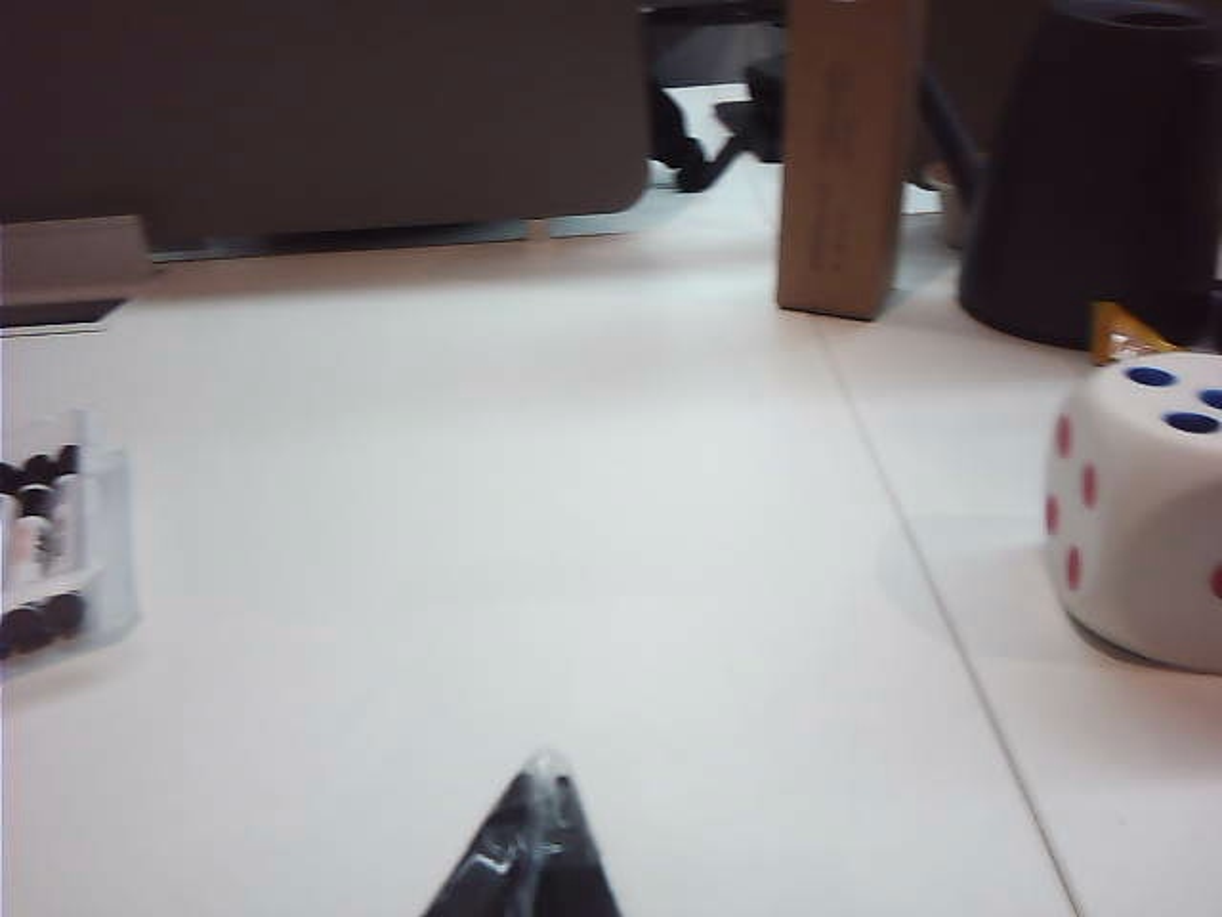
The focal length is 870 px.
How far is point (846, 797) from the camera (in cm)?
25.1
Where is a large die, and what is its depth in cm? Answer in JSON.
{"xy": [1135, 459], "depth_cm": 26.4}
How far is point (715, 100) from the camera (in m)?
1.160
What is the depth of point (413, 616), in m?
0.332
